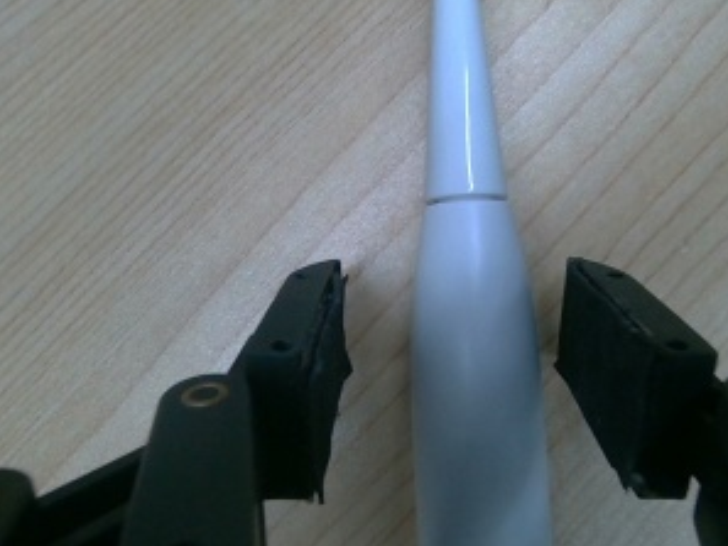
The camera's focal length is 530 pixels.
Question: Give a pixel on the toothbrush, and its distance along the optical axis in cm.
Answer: (471, 346), 9.3cm

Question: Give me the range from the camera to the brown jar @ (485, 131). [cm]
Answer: I can't answer that: there isn't a brown jar in the photo.

